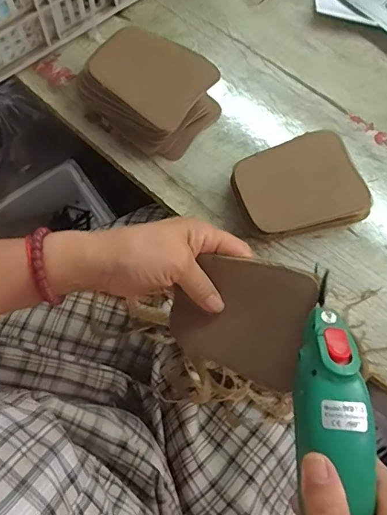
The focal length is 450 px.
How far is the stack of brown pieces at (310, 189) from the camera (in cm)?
45.1
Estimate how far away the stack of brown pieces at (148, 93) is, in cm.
47.0
